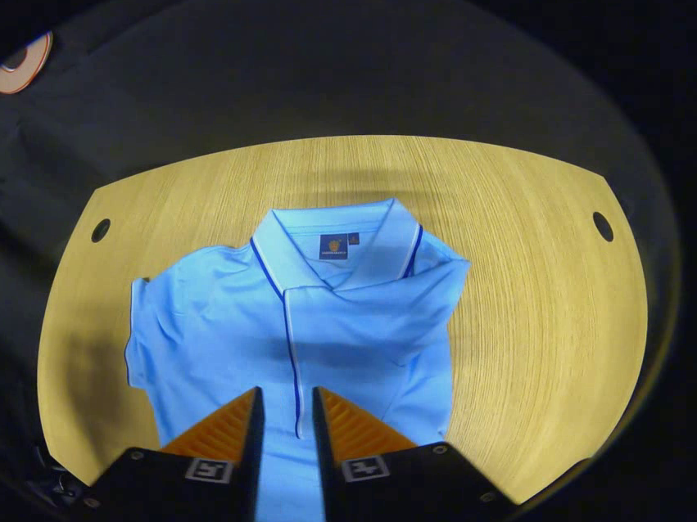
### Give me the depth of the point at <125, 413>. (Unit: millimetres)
177

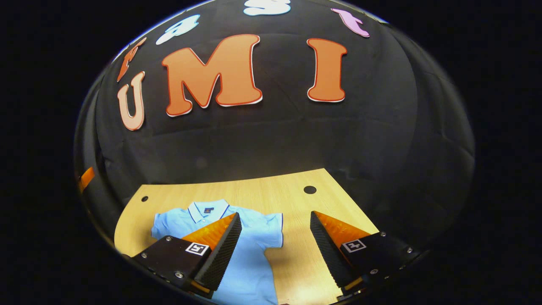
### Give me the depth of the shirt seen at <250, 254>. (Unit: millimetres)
272

